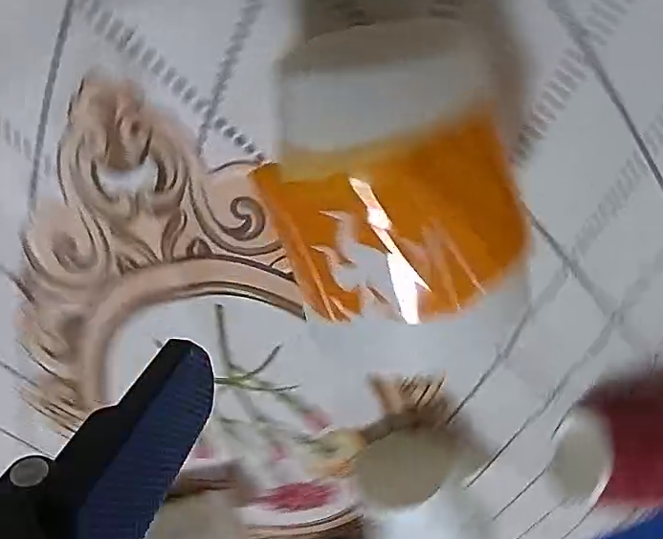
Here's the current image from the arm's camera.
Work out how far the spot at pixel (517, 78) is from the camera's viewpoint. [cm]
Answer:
19.5 centimetres.
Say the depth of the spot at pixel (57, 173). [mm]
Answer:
196 millimetres.
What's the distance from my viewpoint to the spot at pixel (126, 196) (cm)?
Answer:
20.6 centimetres.
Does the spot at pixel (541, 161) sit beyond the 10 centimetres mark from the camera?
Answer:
Yes.
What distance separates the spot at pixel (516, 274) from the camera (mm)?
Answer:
157 millimetres.
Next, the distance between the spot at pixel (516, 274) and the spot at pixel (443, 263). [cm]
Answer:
2.5 centimetres.
